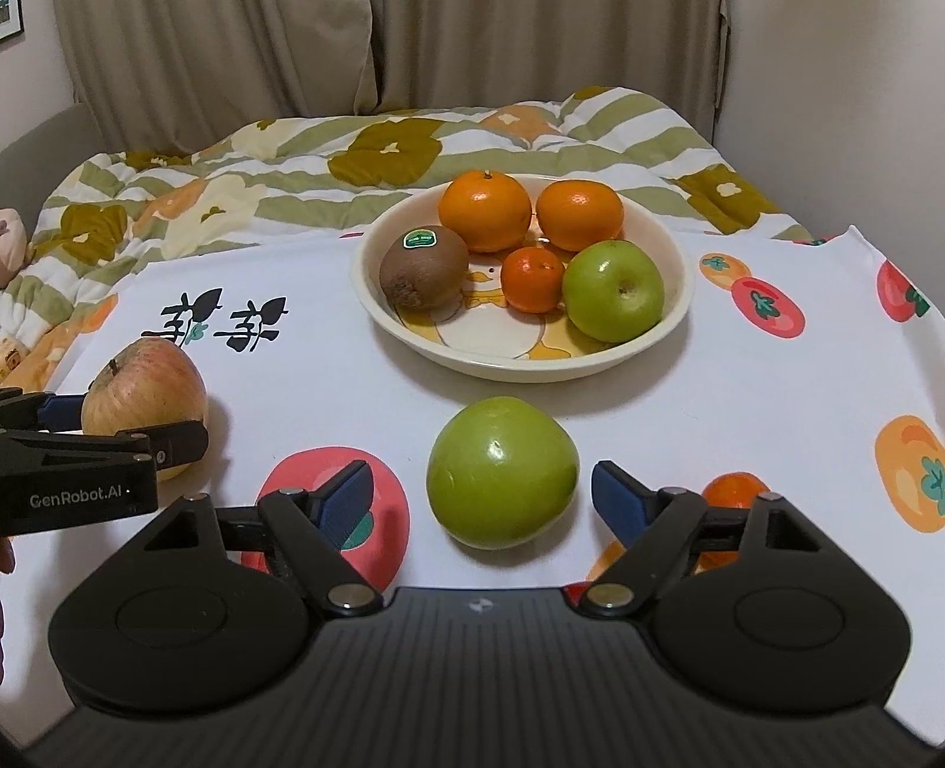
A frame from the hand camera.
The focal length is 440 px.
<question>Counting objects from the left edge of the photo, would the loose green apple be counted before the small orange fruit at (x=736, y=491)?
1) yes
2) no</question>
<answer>1)</answer>
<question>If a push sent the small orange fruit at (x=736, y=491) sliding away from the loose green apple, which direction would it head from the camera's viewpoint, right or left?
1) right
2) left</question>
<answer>1)</answer>
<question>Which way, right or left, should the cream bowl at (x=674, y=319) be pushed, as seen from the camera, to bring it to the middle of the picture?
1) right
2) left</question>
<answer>2)</answer>
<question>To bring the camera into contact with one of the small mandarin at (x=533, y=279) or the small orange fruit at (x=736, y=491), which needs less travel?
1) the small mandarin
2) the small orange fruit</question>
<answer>2)</answer>
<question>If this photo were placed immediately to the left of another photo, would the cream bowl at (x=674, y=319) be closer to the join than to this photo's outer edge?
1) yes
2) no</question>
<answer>1)</answer>
